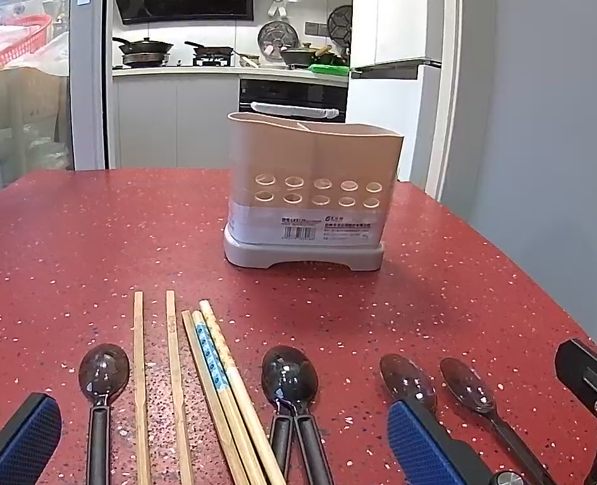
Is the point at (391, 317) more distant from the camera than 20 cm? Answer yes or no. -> Yes
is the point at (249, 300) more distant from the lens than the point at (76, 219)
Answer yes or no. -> No
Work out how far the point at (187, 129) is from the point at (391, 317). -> ~202.7 cm
